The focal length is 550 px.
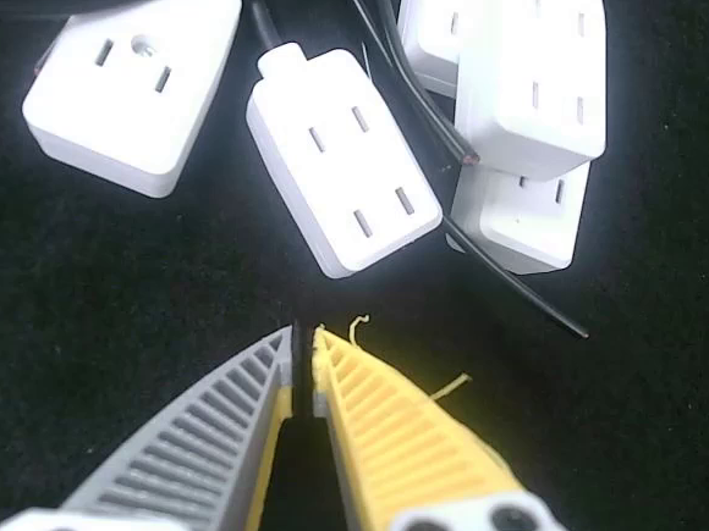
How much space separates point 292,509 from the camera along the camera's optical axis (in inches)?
5.33

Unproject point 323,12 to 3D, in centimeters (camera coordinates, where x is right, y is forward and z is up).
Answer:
(-0.8, 15.2, 6.9)

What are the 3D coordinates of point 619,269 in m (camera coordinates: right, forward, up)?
(0.082, 0.174, -0.001)

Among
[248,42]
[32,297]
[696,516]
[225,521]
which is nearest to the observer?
[225,521]

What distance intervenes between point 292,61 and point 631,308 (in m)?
0.125

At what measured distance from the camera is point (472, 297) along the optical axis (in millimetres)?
157

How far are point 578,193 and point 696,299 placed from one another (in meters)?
0.066

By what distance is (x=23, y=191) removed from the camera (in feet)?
0.412

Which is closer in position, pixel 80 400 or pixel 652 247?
pixel 80 400

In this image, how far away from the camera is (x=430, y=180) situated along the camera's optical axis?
0.512ft

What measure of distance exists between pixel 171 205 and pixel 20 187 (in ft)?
0.106

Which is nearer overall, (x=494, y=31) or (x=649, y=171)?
(x=494, y=31)

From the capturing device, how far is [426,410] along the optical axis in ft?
0.334

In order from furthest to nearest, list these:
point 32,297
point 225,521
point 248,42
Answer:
point 248,42, point 32,297, point 225,521

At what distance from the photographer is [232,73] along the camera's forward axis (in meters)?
0.143

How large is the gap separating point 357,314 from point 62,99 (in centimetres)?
8.3

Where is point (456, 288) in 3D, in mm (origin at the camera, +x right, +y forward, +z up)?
(29, 156, -7)

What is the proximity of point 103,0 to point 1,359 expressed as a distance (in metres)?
0.081

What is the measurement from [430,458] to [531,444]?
7.9 cm

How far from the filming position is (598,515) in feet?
0.531

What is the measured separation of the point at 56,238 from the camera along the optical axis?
4.98 inches

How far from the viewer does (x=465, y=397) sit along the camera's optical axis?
0.502ft

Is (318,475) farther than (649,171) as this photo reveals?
No
